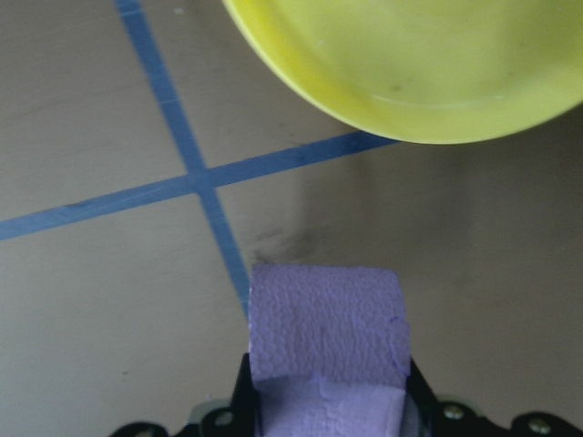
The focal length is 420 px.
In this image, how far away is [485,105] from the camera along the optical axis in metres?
0.181

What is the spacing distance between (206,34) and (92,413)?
25.5 centimetres

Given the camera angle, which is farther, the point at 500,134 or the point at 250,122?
the point at 250,122

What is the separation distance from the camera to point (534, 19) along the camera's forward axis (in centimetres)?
17.2

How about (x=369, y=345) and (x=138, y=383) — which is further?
(x=138, y=383)

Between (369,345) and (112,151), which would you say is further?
(112,151)

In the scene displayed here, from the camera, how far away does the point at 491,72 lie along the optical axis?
180 mm

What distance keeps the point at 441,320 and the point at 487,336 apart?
3.2 cm

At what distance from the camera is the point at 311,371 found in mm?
128

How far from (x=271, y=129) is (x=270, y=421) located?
0.124 m

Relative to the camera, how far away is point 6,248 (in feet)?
0.746

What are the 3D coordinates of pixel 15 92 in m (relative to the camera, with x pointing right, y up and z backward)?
(-0.128, 0.057, -0.191)

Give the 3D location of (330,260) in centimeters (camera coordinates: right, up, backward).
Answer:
(1.9, -2.3, -22.8)

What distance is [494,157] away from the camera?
0.660 feet

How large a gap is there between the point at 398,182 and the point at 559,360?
6.31 inches

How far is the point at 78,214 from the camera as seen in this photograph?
0.714ft

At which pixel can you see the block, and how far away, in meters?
(326, 339), 0.135 meters

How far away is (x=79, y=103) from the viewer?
0.193 m

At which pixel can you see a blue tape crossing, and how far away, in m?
(196, 182), 0.209 m
